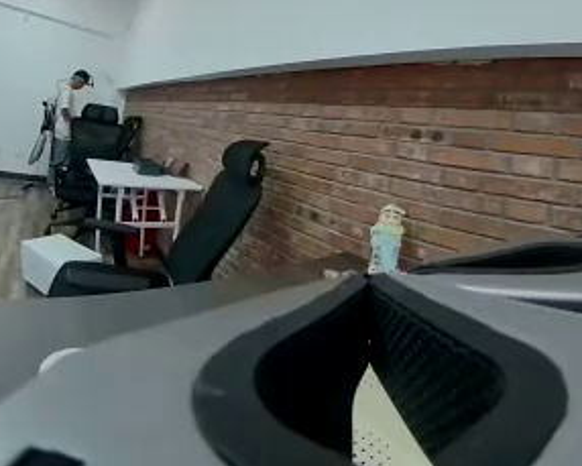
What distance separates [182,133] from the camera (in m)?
2.249

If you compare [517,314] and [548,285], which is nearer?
[517,314]

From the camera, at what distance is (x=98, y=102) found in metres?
3.870

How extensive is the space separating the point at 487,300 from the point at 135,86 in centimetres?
379.9

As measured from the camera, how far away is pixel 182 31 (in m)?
1.997

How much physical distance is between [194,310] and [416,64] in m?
0.921

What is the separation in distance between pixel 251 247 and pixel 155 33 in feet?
8.093

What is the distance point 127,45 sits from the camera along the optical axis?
3618 mm

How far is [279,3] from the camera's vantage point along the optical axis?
1116 mm

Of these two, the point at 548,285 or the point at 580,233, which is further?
the point at 580,233

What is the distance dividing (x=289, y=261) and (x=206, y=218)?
389 mm

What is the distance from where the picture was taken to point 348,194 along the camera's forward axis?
43.19 inches

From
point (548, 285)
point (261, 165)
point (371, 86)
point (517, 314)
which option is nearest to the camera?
point (517, 314)

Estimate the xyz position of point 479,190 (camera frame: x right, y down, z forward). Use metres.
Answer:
(0.509, -0.091, 0.745)

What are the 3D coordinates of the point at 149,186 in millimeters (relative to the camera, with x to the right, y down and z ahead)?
(-825, -234, 1787)

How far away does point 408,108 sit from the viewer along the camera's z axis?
870 millimetres

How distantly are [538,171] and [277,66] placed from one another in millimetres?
1059

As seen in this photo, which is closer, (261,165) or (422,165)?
(422,165)

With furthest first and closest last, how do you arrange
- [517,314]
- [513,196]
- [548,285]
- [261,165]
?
[261,165] → [513,196] → [548,285] → [517,314]

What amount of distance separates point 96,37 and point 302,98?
4.097m

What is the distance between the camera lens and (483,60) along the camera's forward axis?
0.654 m

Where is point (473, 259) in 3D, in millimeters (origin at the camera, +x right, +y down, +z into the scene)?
(88, 18, 141)

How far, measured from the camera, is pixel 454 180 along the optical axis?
31.30 inches
